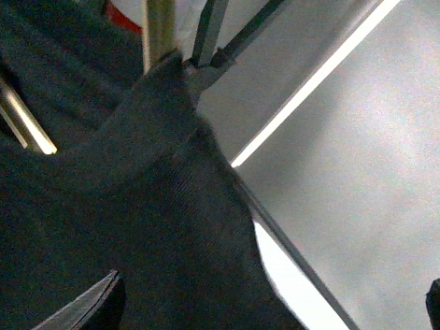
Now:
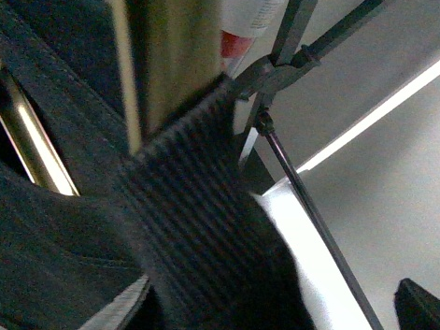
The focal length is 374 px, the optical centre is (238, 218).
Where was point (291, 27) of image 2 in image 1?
[207, 32]
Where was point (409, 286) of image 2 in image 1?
on the gripper
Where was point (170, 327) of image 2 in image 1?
moved
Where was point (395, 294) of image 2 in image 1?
on the gripper
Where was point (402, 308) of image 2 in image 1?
on the gripper
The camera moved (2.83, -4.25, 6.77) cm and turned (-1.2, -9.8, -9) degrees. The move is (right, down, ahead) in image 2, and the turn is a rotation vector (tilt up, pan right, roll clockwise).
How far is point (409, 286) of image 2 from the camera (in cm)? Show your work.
Match in image 1: it moves with the camera, so can't triangulate
Depth ≈ 9.2 cm
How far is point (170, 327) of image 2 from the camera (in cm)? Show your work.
Match in image 1: it moved, so can't triangulate
Depth ≈ 7.7 cm
